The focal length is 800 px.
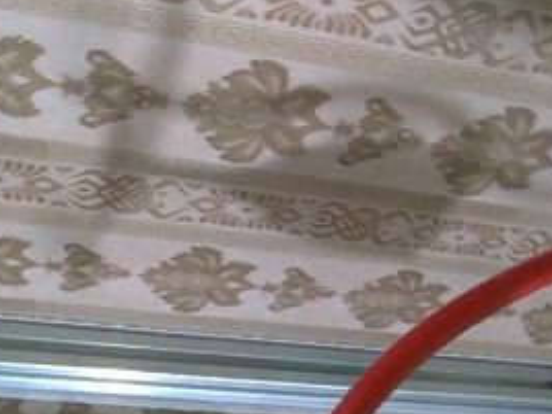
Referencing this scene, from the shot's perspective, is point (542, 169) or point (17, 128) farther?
point (542, 169)

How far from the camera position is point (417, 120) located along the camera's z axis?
0.42 metres

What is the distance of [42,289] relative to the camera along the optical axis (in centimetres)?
50.2

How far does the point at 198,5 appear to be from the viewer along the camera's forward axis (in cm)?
35.6

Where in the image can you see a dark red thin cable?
(495,293)

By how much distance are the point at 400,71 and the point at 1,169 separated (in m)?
0.21

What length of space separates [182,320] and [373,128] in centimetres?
20.0

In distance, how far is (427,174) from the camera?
1.475 feet

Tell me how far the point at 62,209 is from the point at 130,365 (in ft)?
0.42

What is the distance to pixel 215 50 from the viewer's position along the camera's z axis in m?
0.38

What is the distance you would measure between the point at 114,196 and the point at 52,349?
133 millimetres

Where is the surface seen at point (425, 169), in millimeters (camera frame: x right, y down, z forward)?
(82, -19, 446)

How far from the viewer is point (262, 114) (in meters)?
0.41

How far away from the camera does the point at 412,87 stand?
15.74 inches

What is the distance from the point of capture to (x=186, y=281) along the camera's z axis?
50.7 cm

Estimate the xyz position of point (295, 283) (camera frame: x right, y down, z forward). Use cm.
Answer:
(1.3, 5.0, 51.8)

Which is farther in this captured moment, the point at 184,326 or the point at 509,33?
the point at 184,326
